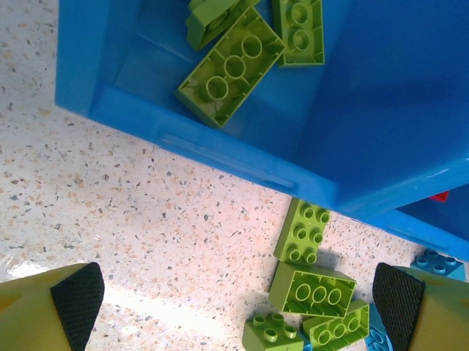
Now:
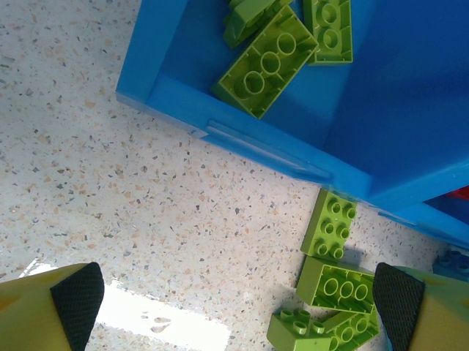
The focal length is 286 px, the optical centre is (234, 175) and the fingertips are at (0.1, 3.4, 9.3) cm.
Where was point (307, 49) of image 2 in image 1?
[274, 52]
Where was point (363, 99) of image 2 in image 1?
[334, 103]
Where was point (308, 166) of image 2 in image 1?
[270, 176]
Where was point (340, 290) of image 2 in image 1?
[312, 295]
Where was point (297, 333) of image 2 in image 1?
[268, 341]
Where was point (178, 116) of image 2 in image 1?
[126, 129]
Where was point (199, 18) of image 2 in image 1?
[159, 19]
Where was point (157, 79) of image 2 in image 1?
[98, 90]
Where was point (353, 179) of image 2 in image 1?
[318, 188]
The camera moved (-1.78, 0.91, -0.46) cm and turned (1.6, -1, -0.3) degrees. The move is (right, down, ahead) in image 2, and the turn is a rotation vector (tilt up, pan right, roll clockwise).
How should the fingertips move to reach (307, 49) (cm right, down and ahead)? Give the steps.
Match in image 1: (274, 52)
Lens distortion: small
Corrected for the turn = (274, 52) rotated by (-1.6, 1, 0.3) degrees = (279, 61)
Shift in x = 279 - 307 = -28 px
Pixels from centre = 279 - 234 = 45 px
Depth = (focal length * move right - pixels from centre * move ahead) / shift = (286 * (-1.78) - 45 * (-0.46)) / (-28) = (-509.08 - (-20.7)) / (-28) = -488.38 / (-28) = 17.4 cm
Right of the camera = (x - centre x) * depth / focal length = (307 - 234) * 17.4 / 286 = 4.4 cm
Down from the camera = (y - centre y) * depth / focal length = (49 - 175) * 17.4 / 286 = -7.7 cm
From the fingertips = (right, down, depth) - fingertips = (4.4, -7.7, 17.4) - (0.1, 3.4, 9.3) = (4.3, -11.1, 8.1) cm
Between the fingers? no
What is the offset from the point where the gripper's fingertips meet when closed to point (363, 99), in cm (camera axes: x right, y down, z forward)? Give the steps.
Match in image 1: (334, 103)
Lens distortion: small
Corrected for the turn = (334, 103) rotated by (-1.6, 1, 0.3) degrees = (339, 112)
Shift in x = 339 - 363 = -24 px
Pixels from centre = 339 - 234 = 105 px
Depth = (focal length * move right - pixels from centre * move ahead) / shift = (286 * (-1.78) - 105 * (-0.46)) / (-24) = (-509.08 - (-48.3)) / (-24) = -460.78 / (-24) = 19.2 cm
Right of the camera = (x - centre x) * depth / focal length = (363 - 234) * 19.2 / 286 = 8.7 cm
Down from the camera = (y - centre y) * depth / focal length = (99 - 175) * 19.2 / 286 = -5.1 cm
From the fingertips = (right, down, depth) - fingertips = (8.7, -5.1, 19.2) - (0.1, 3.4, 9.3) = (8.6, -8.5, 9.9) cm
Between the fingers? no
